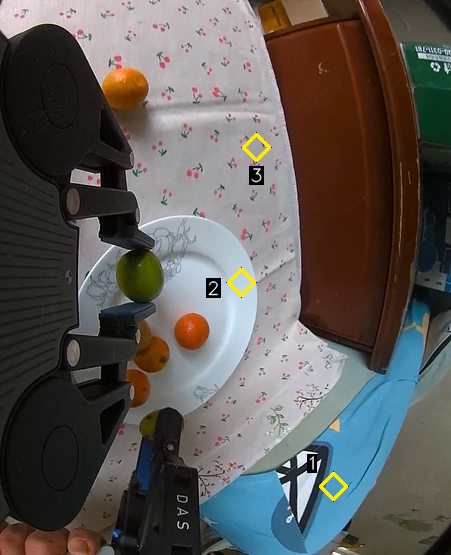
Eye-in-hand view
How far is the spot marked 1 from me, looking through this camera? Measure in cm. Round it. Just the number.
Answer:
19
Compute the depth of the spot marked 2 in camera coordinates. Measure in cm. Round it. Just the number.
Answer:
27
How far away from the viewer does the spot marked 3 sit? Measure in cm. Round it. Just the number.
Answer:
25
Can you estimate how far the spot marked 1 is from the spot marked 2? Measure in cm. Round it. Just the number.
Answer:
26
